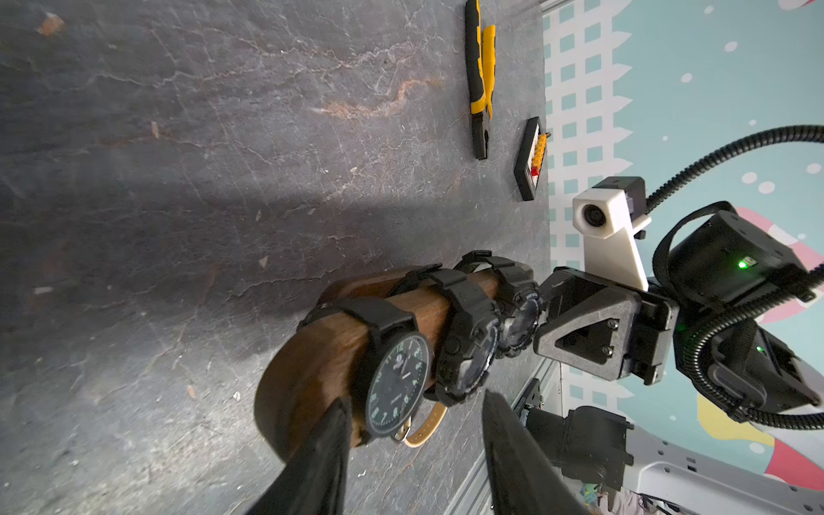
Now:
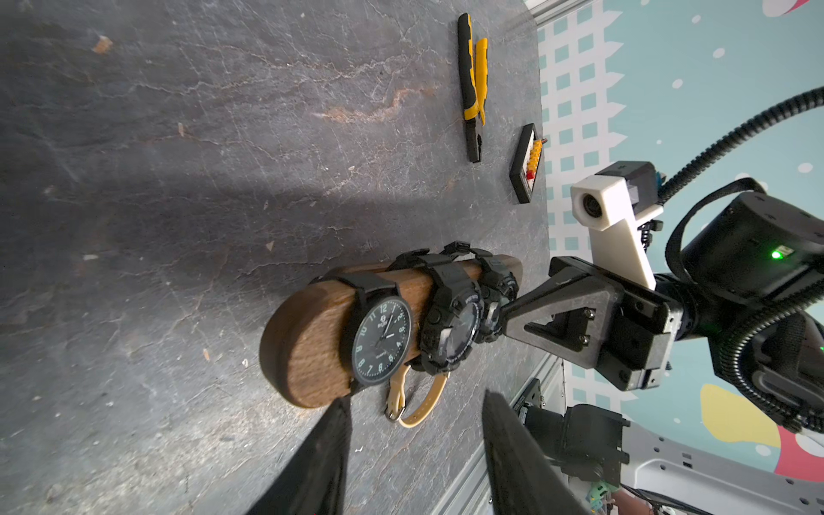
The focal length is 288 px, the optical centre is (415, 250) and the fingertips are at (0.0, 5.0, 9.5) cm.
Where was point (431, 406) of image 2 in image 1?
[436, 423]
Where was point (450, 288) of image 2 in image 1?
[469, 313]
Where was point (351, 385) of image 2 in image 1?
[362, 435]
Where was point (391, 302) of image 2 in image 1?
[408, 339]
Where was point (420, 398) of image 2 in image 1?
[424, 412]
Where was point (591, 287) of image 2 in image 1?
[614, 298]
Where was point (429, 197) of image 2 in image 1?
[435, 198]
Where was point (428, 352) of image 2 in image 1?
[444, 385]
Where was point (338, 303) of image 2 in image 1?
[349, 347]
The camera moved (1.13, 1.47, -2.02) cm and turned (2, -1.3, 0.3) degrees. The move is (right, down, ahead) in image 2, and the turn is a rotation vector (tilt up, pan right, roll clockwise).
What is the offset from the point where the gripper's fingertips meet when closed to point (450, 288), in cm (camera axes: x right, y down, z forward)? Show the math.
Same point in image 1: (469, 313)
Lens distortion: small
With the camera's turn undone = (469, 313) rotated by (-2, 1.3, -0.3) degrees = (477, 324)
Disparity in y = 324 - 288 = 36 px
Pixels from centre = 324 - 250 = 74 px
Depth = (focal length * move down - pixels from centre * move ahead) / disparity = (288 * 1.47 - 74 * (-2.02)) / 36 = (423.36 - (-149.48)) / 36 = 572.84 / 36 = 15.9 cm
Right of the camera = (x - centre x) * depth / focal length = (450 - 415) * 15.9 / 288 = 1.9 cm
Down from the camera = (y - centre y) * depth / focal length = (288 - 250) * 15.9 / 288 = 2.1 cm
From the fingertips = (right, down, depth) - fingertips = (1.9, 2.1, 15.9) - (0.0, 5.0, 9.5) = (1.9, -2.9, 6.4) cm
Between the fingers? no
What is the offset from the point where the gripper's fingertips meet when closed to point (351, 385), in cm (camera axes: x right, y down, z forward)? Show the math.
Same point in image 1: (362, 435)
Lens distortion: small
With the camera's turn undone = (362, 435) rotated by (-2, 1.3, -0.3) degrees = (369, 449)
Disparity in y = 449 - 385 = 64 px
Pixels from centre = 449 - 250 = 199 px
Depth = (focal length * move down - pixels from centre * move ahead) / disparity = (288 * 1.47 - 199 * (-2.02)) / 64 = (423.36 - (-401.98)) / 64 = 825.34 / 64 = 12.9 cm
Right of the camera ≈ -2.9 cm
Down from the camera ≈ 5.7 cm
From the fingertips = (right, down, depth) - fingertips = (-2.9, 5.7, 12.9) - (0.0, 5.0, 9.5) = (-2.9, 0.7, 3.4) cm
Between the fingers? no
